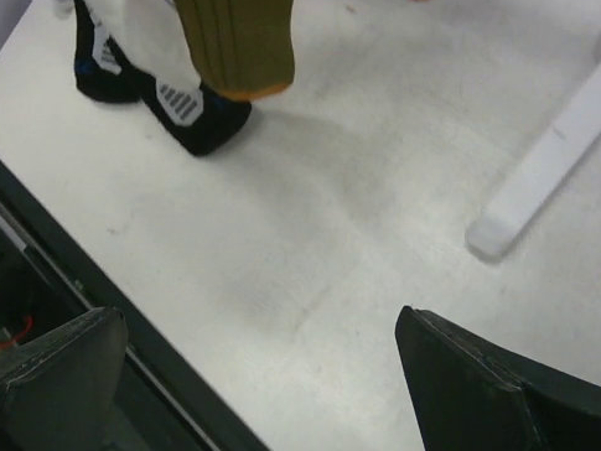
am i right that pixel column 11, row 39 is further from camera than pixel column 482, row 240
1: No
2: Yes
2

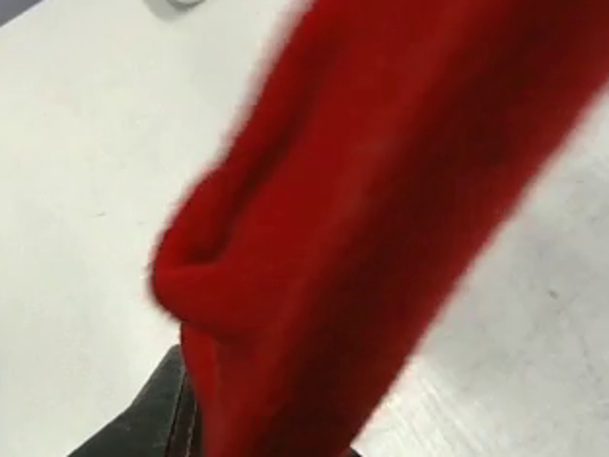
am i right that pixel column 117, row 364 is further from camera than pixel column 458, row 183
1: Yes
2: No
1

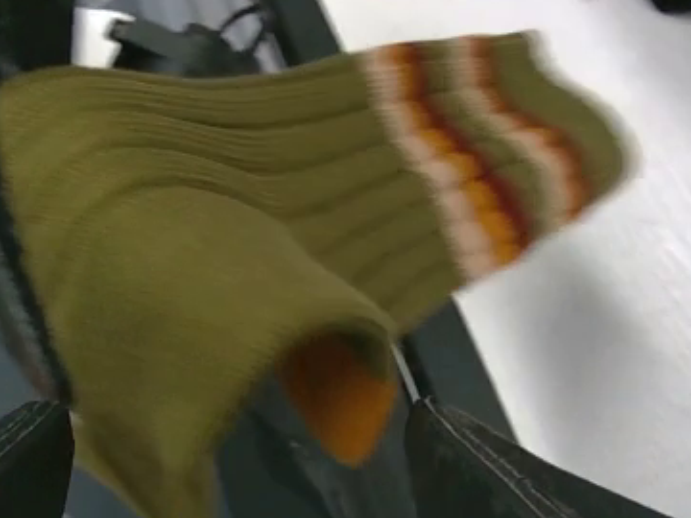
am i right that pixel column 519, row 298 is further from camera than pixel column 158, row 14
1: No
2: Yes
1

